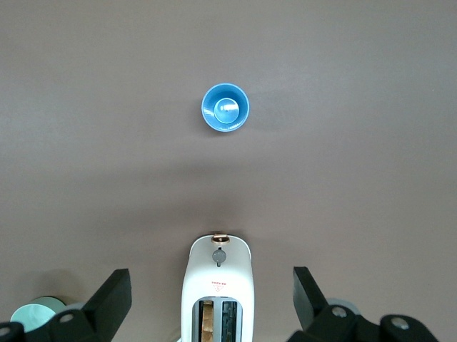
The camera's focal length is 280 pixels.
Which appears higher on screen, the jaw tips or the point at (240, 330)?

The jaw tips

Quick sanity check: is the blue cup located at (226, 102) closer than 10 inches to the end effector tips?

No

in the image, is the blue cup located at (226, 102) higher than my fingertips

Yes

